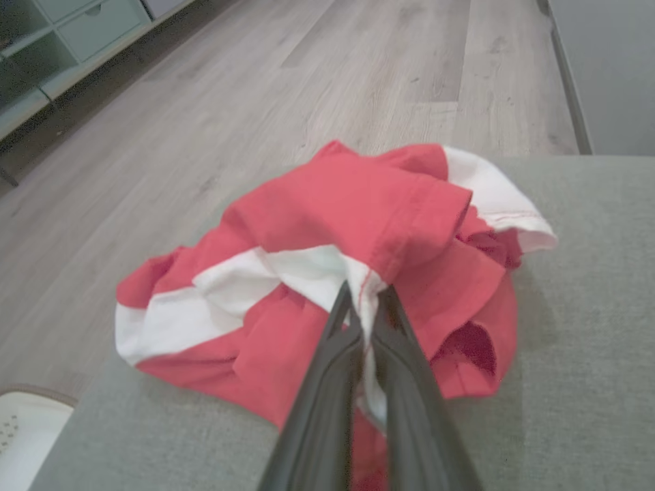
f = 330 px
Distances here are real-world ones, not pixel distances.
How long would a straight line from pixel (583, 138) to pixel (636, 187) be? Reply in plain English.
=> Around 0.619 m, point to point.
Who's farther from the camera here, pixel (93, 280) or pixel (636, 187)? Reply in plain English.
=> I think pixel (93, 280).
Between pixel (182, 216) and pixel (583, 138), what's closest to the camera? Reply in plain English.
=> Looks like pixel (583, 138).
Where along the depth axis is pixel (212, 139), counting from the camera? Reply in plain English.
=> It's 1.148 m away.
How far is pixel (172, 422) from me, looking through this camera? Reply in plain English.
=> Pixel (172, 422) sits about 0.175 m away.
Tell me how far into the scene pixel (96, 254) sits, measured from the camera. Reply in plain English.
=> Looks like 0.917 m.
